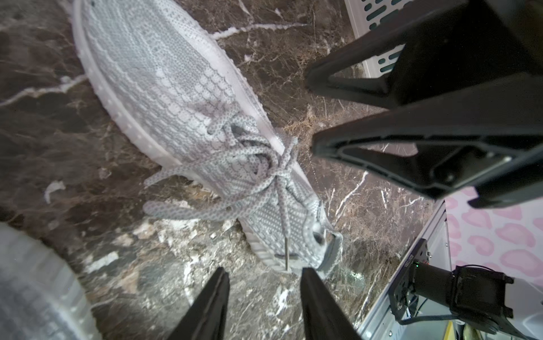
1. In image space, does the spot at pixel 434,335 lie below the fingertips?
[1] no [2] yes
2
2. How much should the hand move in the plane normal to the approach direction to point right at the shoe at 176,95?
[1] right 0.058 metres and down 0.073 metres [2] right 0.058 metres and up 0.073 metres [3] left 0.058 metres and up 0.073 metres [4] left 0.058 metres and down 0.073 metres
3
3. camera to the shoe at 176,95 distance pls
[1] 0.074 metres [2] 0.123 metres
2
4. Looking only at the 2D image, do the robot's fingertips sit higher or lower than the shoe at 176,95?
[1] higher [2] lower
2
